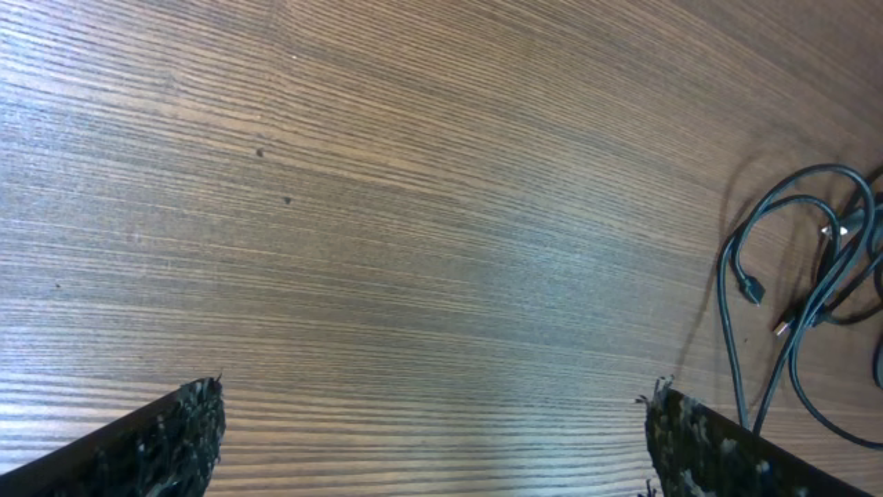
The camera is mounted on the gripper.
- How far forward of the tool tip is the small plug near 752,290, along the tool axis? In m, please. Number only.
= 0.238
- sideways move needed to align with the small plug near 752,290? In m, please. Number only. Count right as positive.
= +0.252
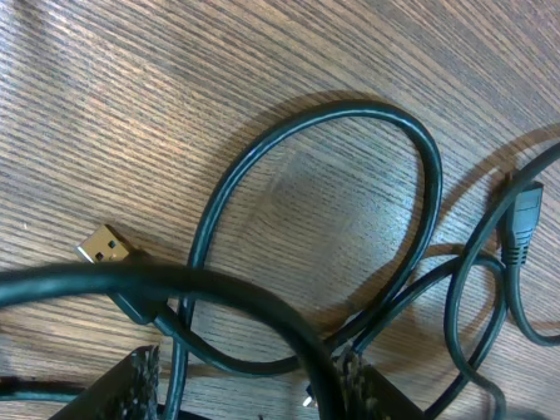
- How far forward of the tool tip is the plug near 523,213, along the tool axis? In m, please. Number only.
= 0.088
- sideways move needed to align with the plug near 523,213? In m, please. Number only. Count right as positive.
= +0.117
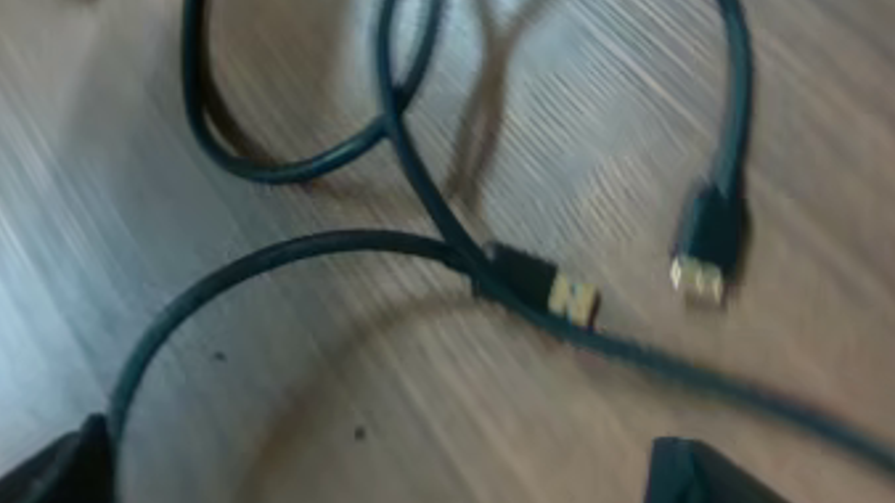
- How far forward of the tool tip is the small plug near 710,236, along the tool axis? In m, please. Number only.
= 0.120
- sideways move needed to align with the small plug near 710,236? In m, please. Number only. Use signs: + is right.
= +0.081
